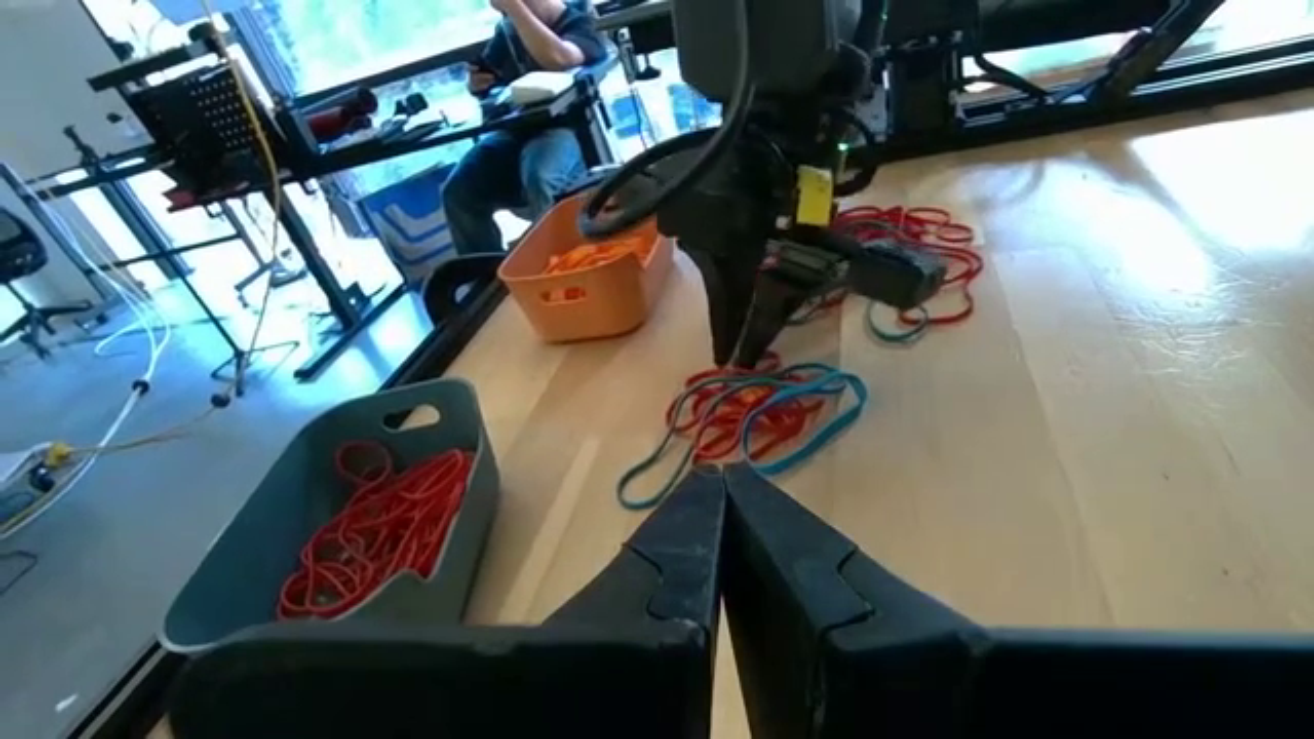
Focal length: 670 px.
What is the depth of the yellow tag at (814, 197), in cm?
30.5
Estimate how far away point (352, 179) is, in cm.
303.7
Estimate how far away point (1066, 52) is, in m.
0.673
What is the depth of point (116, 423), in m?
2.685
